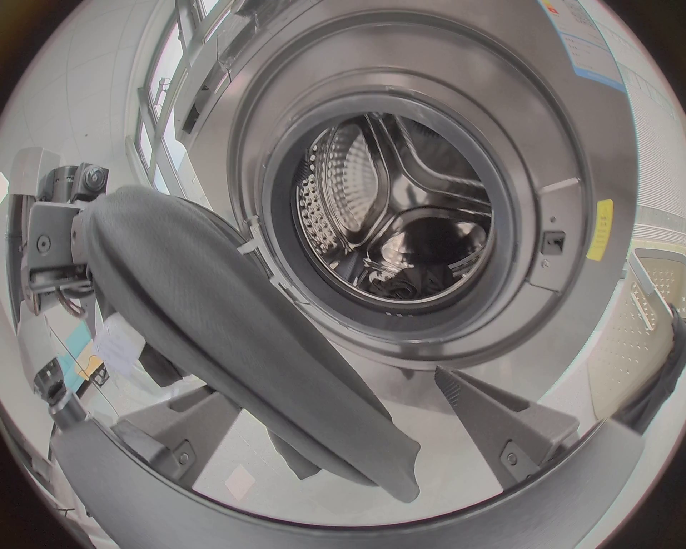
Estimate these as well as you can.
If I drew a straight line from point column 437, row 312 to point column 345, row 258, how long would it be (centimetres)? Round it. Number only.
33
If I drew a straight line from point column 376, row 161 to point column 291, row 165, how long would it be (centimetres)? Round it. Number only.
27
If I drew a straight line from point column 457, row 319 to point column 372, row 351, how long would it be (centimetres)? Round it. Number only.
18
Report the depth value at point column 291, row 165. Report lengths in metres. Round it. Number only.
0.21
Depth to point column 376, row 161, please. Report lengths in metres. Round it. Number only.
0.40
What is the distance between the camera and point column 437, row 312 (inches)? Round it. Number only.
11
